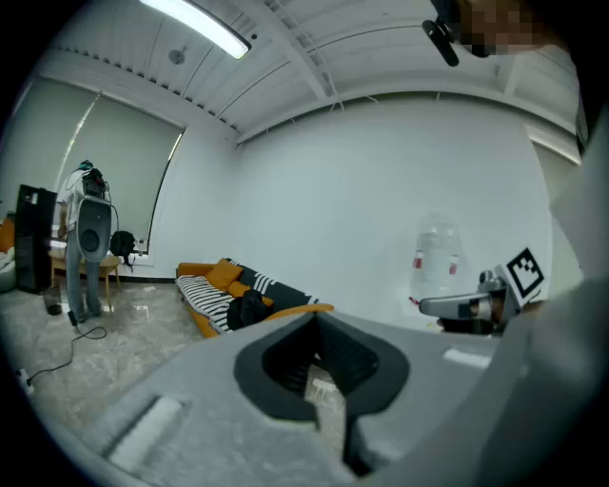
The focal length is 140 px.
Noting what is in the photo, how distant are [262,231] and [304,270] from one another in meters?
0.726

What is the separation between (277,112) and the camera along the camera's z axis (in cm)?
163.8

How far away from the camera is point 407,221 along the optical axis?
909 mm

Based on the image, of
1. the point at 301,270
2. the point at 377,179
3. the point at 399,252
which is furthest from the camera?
the point at 301,270

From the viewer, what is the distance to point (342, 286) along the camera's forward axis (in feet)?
3.547

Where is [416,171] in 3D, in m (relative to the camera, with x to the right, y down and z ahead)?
(0.829, -0.552, 0.903)

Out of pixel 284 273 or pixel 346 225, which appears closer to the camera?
pixel 346 225

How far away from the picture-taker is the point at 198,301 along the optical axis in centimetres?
103.7

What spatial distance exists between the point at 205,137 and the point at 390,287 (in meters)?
3.188

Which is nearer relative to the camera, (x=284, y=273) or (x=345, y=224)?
(x=345, y=224)

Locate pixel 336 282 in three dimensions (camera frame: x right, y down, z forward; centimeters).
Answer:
(21.1, 32.4, 110.9)

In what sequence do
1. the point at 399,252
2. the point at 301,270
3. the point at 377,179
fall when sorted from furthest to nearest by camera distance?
1. the point at 301,270
2. the point at 377,179
3. the point at 399,252

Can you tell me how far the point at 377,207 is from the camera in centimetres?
103.3

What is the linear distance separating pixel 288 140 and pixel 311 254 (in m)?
1.550

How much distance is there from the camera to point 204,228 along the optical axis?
211.1 centimetres

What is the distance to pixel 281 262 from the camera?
4.646ft

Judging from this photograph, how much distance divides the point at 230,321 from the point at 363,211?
4.196ft

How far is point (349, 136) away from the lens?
1232 millimetres

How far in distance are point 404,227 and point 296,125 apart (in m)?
1.893

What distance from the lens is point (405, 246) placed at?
0.895 metres

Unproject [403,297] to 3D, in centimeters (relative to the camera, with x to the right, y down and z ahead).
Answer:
(63.8, 37.4, 84.0)

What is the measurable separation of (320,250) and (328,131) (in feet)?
4.336
